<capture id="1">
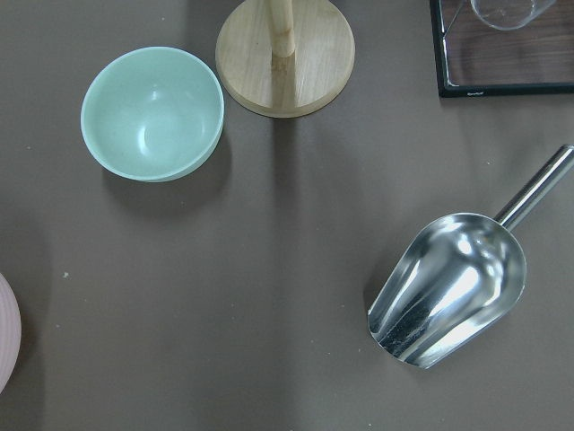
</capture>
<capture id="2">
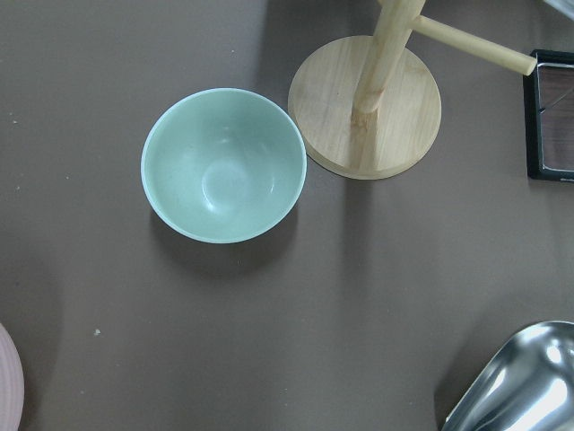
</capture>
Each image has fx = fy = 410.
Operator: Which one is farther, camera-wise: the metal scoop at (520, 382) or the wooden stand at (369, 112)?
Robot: The wooden stand
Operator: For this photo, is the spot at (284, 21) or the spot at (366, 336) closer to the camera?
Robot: The spot at (366, 336)
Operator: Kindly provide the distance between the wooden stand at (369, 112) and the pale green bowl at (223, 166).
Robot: 14.8 cm
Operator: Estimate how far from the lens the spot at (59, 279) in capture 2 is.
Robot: 36.9 cm
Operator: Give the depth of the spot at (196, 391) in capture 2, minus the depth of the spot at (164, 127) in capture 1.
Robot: -8.0 cm
